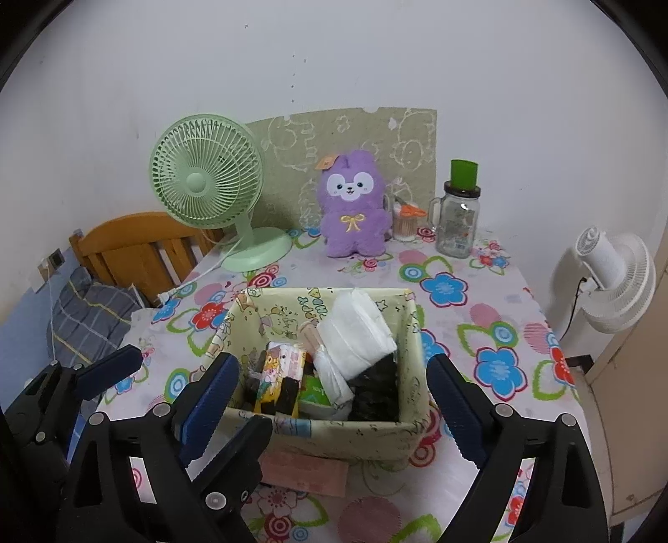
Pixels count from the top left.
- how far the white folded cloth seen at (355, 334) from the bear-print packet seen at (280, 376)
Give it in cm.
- Somewhere around 7.9cm.
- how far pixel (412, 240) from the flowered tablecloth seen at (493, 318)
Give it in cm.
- Somewhere around 25.8cm.
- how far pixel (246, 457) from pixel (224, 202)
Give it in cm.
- Somewhere around 40.1cm.
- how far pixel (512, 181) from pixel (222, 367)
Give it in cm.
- Somewhere around 66.6cm.
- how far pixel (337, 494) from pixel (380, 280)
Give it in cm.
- Somewhere around 33.9cm.
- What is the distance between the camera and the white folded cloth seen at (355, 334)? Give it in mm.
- Its depth is about 238mm.
